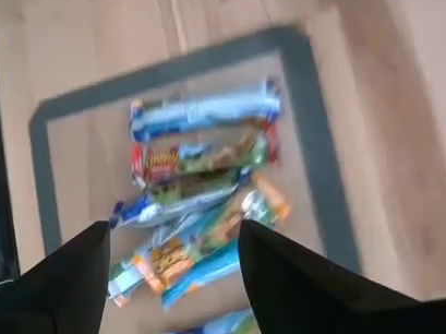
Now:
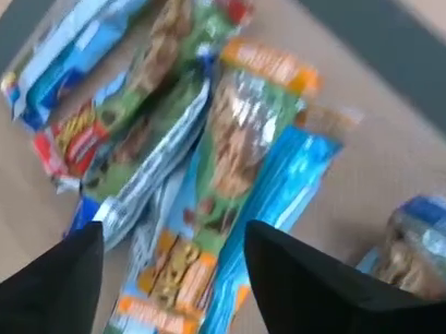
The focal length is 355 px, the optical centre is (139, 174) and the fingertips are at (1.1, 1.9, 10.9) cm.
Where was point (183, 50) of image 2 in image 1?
[237, 161]
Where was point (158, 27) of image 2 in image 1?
[232, 143]
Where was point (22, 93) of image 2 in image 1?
[142, 119]
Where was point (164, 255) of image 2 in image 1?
[169, 248]
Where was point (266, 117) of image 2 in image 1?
[254, 216]
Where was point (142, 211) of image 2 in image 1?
[170, 219]
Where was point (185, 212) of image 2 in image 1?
[191, 235]
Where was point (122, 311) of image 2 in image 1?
[133, 261]
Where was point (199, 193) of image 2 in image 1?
[202, 232]
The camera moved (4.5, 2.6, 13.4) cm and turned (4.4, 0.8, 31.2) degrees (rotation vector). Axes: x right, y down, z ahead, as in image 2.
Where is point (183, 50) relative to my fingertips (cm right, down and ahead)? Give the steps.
In image 1: (237, 161)
Lens distortion: small
Corrected for the turn = (237, 161) rotated by (-4.4, -0.8, -31.2) degrees = (218, 140)
Disparity in y = 140 - 50 = 90 px
Pixels from centre = 140 - 174 = -34 px
Depth = (focal length * move down - pixels from centre * move ahead) / disparity = (355 * 2.6 - (-34) * 13.4) / 90 = (923 - (-455.6)) / 90 = 1378.6 / 90 = 15.3 cm
Right of the camera = (x - centre x) * depth / focal length = (183 - 139) * 15.3 / 355 = 1.9 cm
Down from the camera = (y - centre y) * depth / focal length = (50 - 174) * 15.3 / 355 = -5.3 cm
From the fingertips = (right, down, depth) - fingertips = (1.9, -5.3, 15.3) - (1.1, 1.9, 10.9) = (0.8, -7.2, 4.4) cm
Between the fingers? no
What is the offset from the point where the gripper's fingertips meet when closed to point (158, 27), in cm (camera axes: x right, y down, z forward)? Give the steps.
In image 1: (232, 143)
Lens distortion: small
Corrected for the turn = (232, 143) rotated by (-4.4, -0.8, -31.2) degrees = (204, 127)
Disparity in y = 127 - 27 = 100 px
Pixels from centre = 127 - 174 = -47 px
Depth = (focal length * move down - pixels from centre * move ahead) / disparity = (355 * 2.6 - (-47) * 13.4) / 100 = (923 - (-629.8)) / 100 = 1552.8 / 100 = 15.5 cm
Right of the camera = (x - centre x) * depth / focal length = (158 - 139) * 15.5 / 355 = 0.8 cm
Down from the camera = (y - centre y) * depth / focal length = (27 - 174) * 15.5 / 355 = -6.4 cm
From the fingertips = (right, down, depth) - fingertips = (0.8, -6.4, 15.5) - (1.1, 1.9, 10.9) = (-0.3, -8.3, 4.6) cm
Between the fingers? no
